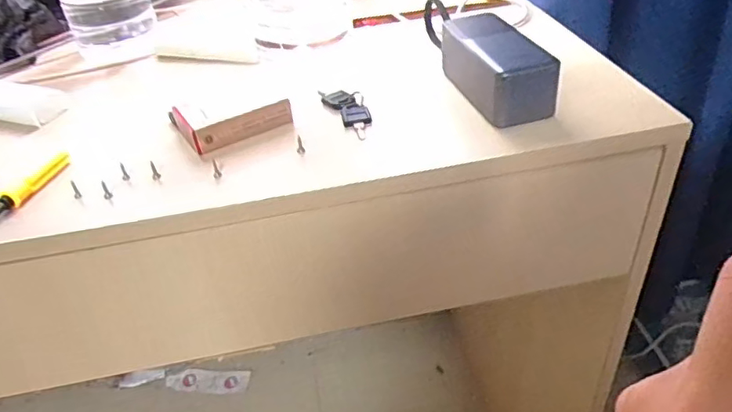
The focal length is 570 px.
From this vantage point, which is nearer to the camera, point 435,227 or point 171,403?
point 435,227

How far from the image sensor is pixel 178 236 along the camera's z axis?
429 millimetres

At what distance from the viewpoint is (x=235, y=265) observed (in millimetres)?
451

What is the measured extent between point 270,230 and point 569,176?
242 mm

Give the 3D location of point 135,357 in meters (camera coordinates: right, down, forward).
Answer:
(-0.198, 0.131, 0.490)

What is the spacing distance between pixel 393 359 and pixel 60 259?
0.86m

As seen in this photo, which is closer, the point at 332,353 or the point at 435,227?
the point at 435,227

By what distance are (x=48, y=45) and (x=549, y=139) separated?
23.92 inches

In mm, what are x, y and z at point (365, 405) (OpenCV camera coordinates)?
(-1, 396, 1131)

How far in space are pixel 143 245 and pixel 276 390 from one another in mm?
846

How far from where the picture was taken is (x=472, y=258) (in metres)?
0.50

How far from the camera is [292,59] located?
0.59m

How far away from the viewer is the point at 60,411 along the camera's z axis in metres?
1.20

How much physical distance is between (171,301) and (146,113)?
18.8 cm

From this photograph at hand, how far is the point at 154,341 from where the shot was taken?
0.49 m

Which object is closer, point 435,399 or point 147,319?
point 147,319

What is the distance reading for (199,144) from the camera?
470 millimetres

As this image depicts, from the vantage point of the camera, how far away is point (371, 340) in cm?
122.1

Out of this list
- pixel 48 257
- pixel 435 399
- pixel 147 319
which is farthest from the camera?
pixel 435 399

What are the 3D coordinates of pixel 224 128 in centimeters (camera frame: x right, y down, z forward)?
(-11.9, -6.5, 48.0)

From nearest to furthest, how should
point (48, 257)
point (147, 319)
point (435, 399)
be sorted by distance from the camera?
point (48, 257) → point (147, 319) → point (435, 399)

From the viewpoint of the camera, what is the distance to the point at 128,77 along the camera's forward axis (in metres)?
0.61

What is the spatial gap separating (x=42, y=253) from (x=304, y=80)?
0.28 m
